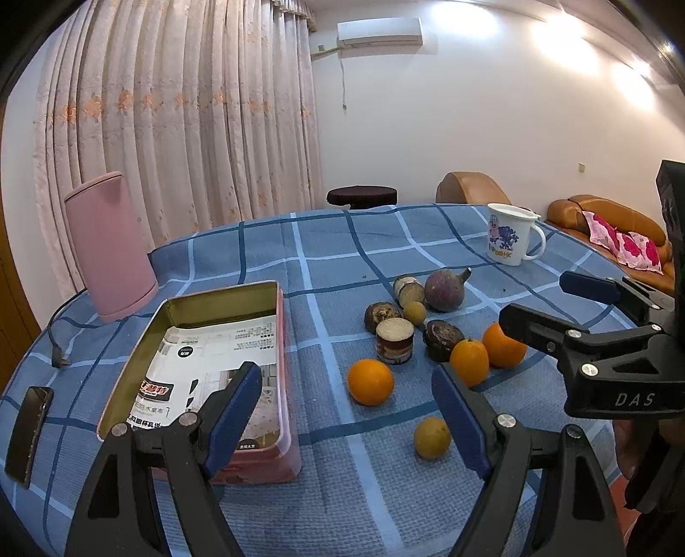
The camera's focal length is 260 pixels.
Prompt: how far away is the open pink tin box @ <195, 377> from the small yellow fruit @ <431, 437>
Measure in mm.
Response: 213 millimeters

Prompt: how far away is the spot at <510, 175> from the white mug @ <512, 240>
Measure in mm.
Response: 2415 millimeters

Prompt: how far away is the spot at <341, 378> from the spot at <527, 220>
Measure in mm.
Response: 390 millimeters

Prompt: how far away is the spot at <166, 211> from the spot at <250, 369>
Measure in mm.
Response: 1281 millimeters

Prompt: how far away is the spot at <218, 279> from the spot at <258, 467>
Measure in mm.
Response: 349 millimeters

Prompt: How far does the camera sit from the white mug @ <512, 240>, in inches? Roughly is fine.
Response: 15 inches

